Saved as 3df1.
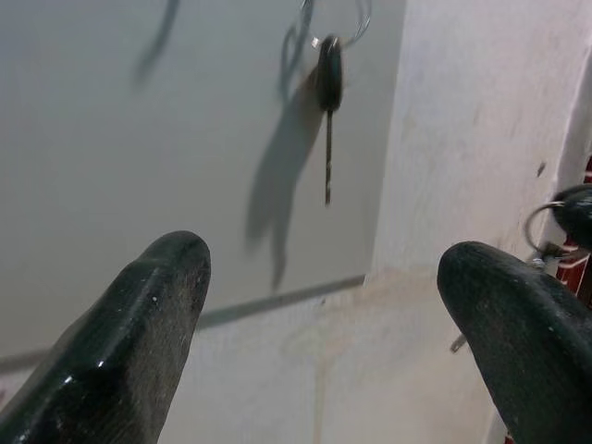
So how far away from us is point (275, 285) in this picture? 218 millimeters
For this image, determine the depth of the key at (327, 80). 172 millimeters
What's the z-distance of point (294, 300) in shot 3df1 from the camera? 233 millimeters
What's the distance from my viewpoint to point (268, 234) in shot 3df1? 204 millimeters
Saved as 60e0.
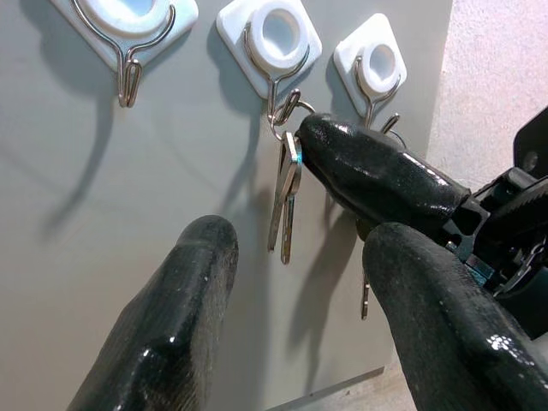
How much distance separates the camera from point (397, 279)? 83 millimeters
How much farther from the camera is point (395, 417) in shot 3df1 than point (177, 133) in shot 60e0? 202 millimeters
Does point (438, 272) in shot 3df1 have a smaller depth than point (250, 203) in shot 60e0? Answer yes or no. yes
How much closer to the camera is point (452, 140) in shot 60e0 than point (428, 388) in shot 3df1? 115 millimeters
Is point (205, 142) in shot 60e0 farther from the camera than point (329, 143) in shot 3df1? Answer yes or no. no
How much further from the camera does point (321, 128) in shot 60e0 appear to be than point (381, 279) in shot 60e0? 44 millimeters
